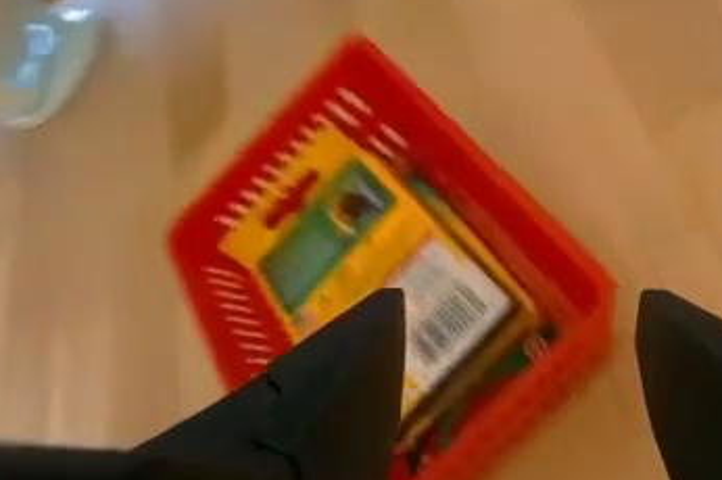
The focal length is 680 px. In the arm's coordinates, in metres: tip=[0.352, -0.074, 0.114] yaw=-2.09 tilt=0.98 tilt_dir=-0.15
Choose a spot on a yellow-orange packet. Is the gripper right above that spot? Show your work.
Yellow-orange packet: at (378, 272)
Where the gripper would land: (684, 450)
Gap right in the picture ≈ -0.089 m
Gap up in the picture ≈ 0.062 m
Picture right, in the arm's axes = (cos(yaw), sin(yaw)) = (cos(-2.09), sin(-2.09)) = (-0.496, -0.868)
Picture up, in the arm's axes = (-sin(yaw), cos(yaw)) = (0.868, -0.496)
Move = gap right · picture right + gap up · picture up = -0.089 · (-0.496, -0.868) + 0.062 · (0.868, -0.496) = (0.098, 0.046) m
New position = tip + move = (0.352, -0.074) + (0.098, 0.046) = (0.450, -0.028) m
Length of the move = √(0.098² + 0.046²) = 0.108 m
Lined up (within 0.02 m)? 0.108 ≥ 0.02, so no
